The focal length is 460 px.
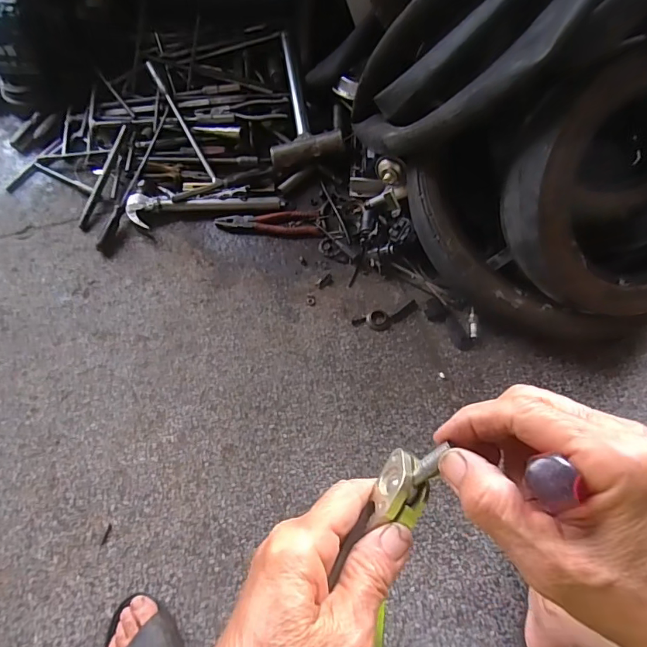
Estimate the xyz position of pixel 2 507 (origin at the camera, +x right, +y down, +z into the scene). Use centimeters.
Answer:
(-45.8, 26.2, 65.0)

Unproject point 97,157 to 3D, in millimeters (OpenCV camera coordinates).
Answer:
(-470, -346, 948)

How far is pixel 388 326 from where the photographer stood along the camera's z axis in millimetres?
791

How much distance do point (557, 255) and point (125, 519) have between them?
2.306 ft

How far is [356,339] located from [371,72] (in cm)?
45.1

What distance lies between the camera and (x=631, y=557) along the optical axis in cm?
16.4

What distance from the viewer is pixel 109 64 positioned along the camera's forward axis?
1.011 metres

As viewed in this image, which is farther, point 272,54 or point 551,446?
point 272,54

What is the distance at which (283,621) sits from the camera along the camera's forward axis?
0.168 meters

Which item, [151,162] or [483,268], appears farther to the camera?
[151,162]

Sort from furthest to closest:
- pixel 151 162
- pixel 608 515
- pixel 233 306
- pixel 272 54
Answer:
pixel 272 54
pixel 151 162
pixel 233 306
pixel 608 515

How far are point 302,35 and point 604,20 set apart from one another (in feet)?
2.177

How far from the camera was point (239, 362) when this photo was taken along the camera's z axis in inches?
29.69

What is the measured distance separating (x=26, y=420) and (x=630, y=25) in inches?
37.49

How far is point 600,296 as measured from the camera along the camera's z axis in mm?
670

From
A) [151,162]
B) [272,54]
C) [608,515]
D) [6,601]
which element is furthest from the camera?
[272,54]

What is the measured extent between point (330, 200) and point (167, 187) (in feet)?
1.060

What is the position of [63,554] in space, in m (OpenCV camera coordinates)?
(-0.355, 0.316, 0.623)

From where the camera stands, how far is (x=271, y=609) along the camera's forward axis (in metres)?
0.172

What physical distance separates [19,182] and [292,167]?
555 mm

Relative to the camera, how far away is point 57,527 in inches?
25.13

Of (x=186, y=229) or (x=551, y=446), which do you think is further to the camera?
(x=186, y=229)

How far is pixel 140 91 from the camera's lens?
99.2 centimetres
